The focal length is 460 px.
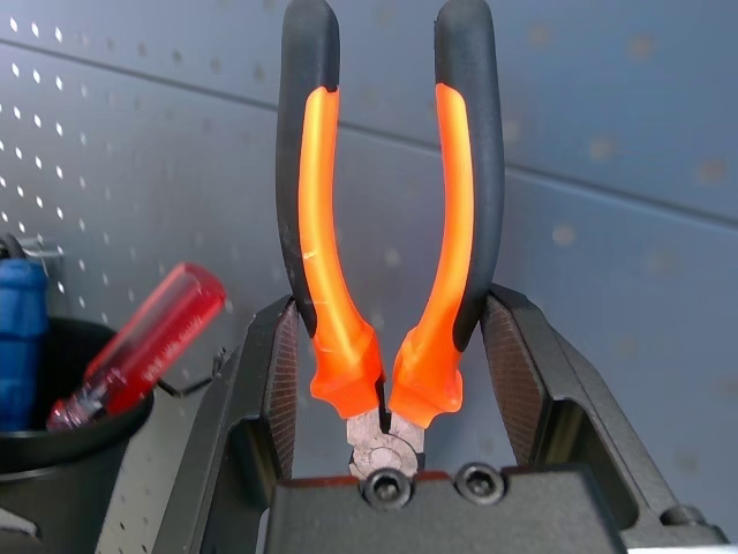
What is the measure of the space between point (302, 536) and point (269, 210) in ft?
0.548

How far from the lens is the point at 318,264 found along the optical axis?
12.1cm

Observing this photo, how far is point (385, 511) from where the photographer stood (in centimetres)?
6.6

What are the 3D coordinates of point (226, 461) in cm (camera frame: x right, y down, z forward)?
(-2.6, 3.5, 8.5)

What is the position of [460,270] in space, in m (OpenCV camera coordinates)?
(0.026, -0.002, 0.121)

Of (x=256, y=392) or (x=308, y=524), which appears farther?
(x=256, y=392)

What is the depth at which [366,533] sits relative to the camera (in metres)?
0.063

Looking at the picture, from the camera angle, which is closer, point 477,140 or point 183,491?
point 183,491

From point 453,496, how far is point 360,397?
0.213ft

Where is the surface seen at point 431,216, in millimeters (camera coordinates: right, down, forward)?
(26, -23, 173)

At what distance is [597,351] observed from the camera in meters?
0.155

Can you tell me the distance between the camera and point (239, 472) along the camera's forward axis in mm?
92

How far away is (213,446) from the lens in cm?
8.6

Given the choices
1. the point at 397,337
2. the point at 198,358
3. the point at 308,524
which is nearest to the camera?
the point at 308,524

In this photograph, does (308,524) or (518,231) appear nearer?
(308,524)

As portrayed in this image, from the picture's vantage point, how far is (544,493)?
0.216 feet

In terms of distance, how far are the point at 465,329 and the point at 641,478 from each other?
0.188 ft

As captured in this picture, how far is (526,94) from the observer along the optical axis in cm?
14.9

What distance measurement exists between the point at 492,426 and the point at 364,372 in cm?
7.6

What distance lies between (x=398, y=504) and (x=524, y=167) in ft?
0.403

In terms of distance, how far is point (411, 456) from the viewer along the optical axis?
135mm

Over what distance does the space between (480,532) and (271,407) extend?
4.9cm

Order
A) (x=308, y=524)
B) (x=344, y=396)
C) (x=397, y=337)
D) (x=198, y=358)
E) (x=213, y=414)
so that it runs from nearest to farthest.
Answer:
(x=308, y=524), (x=213, y=414), (x=344, y=396), (x=397, y=337), (x=198, y=358)
